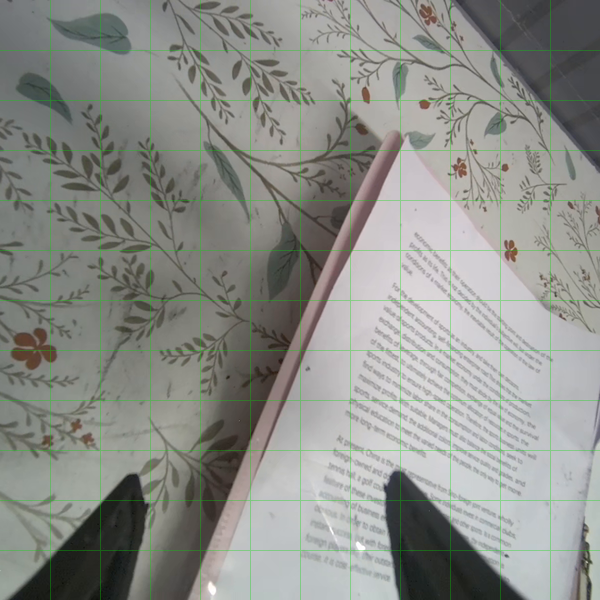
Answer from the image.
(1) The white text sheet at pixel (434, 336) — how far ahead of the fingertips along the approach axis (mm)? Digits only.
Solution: 92
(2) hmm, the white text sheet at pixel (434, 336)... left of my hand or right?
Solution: right
